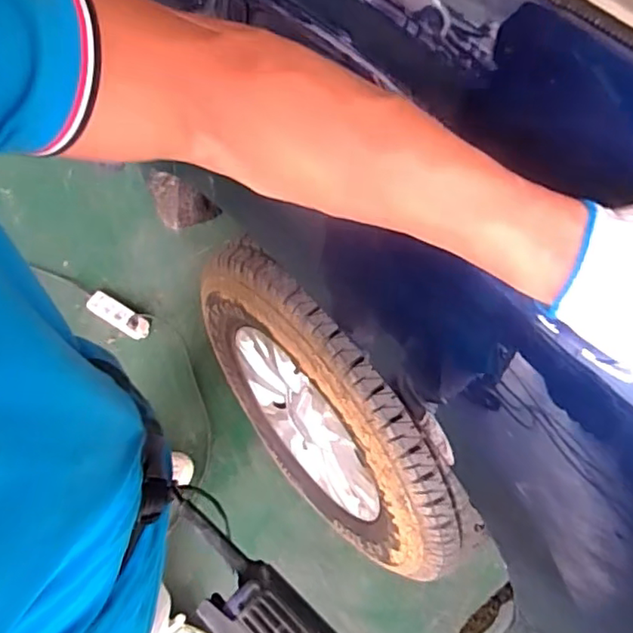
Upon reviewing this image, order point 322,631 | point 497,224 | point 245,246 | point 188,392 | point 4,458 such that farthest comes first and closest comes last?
1. point 188,392
2. point 245,246
3. point 322,631
4. point 497,224
5. point 4,458

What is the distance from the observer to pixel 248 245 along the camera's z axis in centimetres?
100.6

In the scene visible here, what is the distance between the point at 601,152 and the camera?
38.9 centimetres

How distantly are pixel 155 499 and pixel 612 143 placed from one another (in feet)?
1.383

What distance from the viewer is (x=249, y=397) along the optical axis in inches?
53.97

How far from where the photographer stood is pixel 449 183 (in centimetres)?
32.6

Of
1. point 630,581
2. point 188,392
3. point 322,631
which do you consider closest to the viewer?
point 322,631

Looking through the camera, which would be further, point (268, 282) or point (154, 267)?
point (154, 267)

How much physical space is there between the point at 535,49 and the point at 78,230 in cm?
161.4

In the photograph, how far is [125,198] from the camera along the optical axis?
178.4 cm

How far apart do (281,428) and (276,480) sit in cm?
22.0

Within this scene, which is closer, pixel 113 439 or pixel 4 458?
pixel 4 458

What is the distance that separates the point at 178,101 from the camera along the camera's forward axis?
301 millimetres

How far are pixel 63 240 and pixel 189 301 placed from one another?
437 millimetres

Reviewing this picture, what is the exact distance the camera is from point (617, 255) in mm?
335

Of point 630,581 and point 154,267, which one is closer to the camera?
point 630,581

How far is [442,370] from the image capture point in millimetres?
764

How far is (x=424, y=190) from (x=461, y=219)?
2.7 cm

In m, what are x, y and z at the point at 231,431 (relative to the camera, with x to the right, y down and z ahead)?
(-0.212, 0.287, 1.499)

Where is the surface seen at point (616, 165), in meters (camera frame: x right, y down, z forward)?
(0.192, -0.097, 0.386)

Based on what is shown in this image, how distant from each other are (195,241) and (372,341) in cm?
107.5

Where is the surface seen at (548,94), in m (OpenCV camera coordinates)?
(0.153, -0.147, 0.399)

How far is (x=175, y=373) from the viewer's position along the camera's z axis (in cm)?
155.7
